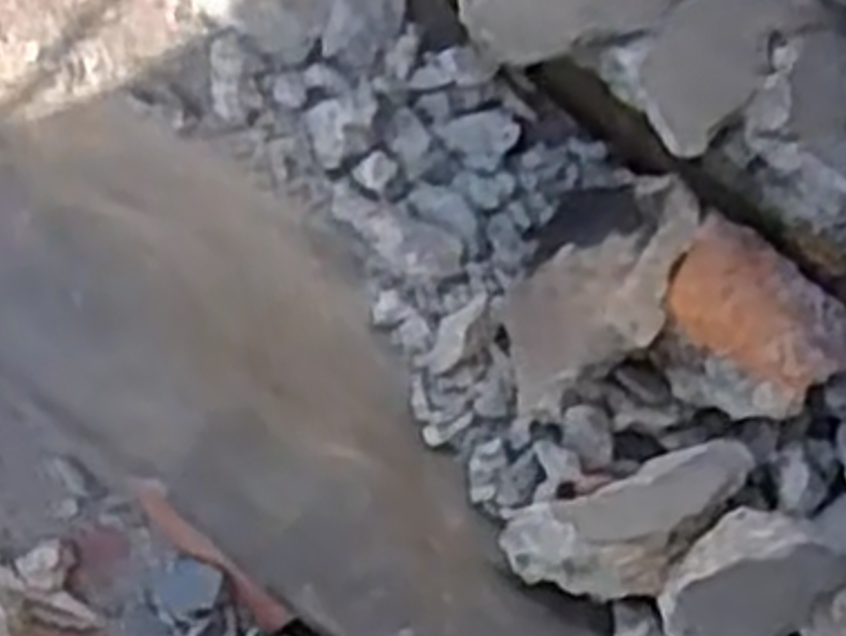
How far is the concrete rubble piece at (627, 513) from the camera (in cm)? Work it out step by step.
Endpoints: (506, 560), (755, 466)
Actual size ~ 8.0 cm
Size in the image = sqrt((755 - 506)**2 + (560 - 466)**2) = 266 px
Focal length ~ 1660 px
Distance from the camera = focal length * actual size / size in the image = 1660 * 8.0 / 266 = 49.9 cm
